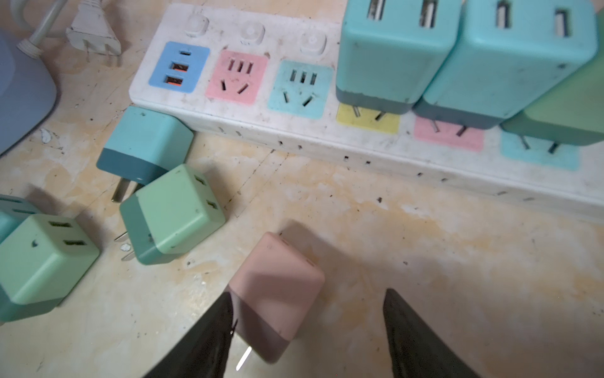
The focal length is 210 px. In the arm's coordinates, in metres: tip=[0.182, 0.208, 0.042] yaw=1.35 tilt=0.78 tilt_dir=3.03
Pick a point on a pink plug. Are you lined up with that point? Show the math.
Pink plug: pixel (276, 295)
Going straight down, the gripper lands at: (306, 303)
Gap right in the picture ≈ -0.015 m
Gap up in the picture ≈ 0.004 m
Picture right, in the arm's axes = (cos(yaw), sin(yaw)) = (cos(1.35), sin(1.35)) = (0.219, 0.976)
Picture up, in the arm's axes = (-sin(yaw), cos(yaw)) = (-0.976, 0.219)
Move = gap right × picture right + gap up × picture up = -0.015 × (0.219, 0.976) + 0.004 × (-0.976, 0.219) = (-0.007, -0.014) m
Goal = tip + move = (0.182, 0.208) + (-0.007, -0.014) = (0.175, 0.194) m
Length of the move = √((-0.007)² + (-0.014)²) = 0.016 m
Lined up (within 0.02 m)? 0.016 < 0.02, so yes
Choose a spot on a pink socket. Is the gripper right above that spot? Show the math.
Pink socket: pixel (236, 76)
Going straight down, the gripper lands at: (306, 303)
Gap right in the picture ≈ -0.045 m
Gap up in the picture ≈ 0.122 m
Picture right, in the arm's axes = (cos(yaw), sin(yaw)) = (cos(1.35), sin(1.35)) = (0.219, 0.976)
Picture up, in the arm's axes = (-sin(yaw), cos(yaw)) = (-0.976, 0.219)
Move = gap right × picture right + gap up × picture up = -0.045 × (0.219, 0.976) + 0.122 × (-0.976, 0.219) = (-0.129, -0.017) m
Goal = tip + move = (0.182, 0.208) + (-0.129, -0.017) = (0.053, 0.191) m
Length of the move = √((-0.129)² + (-0.017)²) = 0.130 m
Lined up (within 0.02 m)? 0.130 ≥ 0.02, so no
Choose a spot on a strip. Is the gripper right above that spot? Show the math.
Strip: pixel (294, 131)
Going straight down, the gripper lands at: (306, 303)
Gap right in the picture ≈ -0.007 m
Gap up in the picture ≈ 0.086 m
Picture right, in the arm's axes = (cos(yaw), sin(yaw)) = (cos(1.35), sin(1.35)) = (0.219, 0.976)
Picture up, in the arm's axes = (-sin(yaw), cos(yaw)) = (-0.976, 0.219)
Move = gap right × picture right + gap up × picture up = -0.007 × (0.219, 0.976) + 0.086 × (-0.976, 0.219) = (-0.085, 0.012) m
Goal = tip + move = (0.182, 0.208) + (-0.085, 0.012) = (0.097, 0.220) m
Length of the move = √((-0.085)² + 0.012²) = 0.086 m
Lined up (within 0.02 m)? 0.086 ≥ 0.02, so no
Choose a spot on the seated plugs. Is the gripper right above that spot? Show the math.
Seated plugs: pixel (458, 59)
Going straight down, the gripper lands at: (306, 303)
Gap right in the picture ≈ 0.063 m
Gap up in the picture ≈ 0.089 m
Picture right, in the arm's axes = (cos(yaw), sin(yaw)) = (cos(1.35), sin(1.35)) = (0.219, 0.976)
Picture up, in the arm's axes = (-sin(yaw), cos(yaw)) = (-0.976, 0.219)
Move = gap right × picture right + gap up × picture up = 0.063 × (0.219, 0.976) + 0.089 × (-0.976, 0.219) = (-0.073, 0.081) m
Goal = tip + move = (0.182, 0.208) + (-0.073, 0.081) = (0.109, 0.289) m
Length of the move = √((-0.073)² + 0.081²) = 0.109 m
Lined up (within 0.02 m)? 0.109 ≥ 0.02, so no
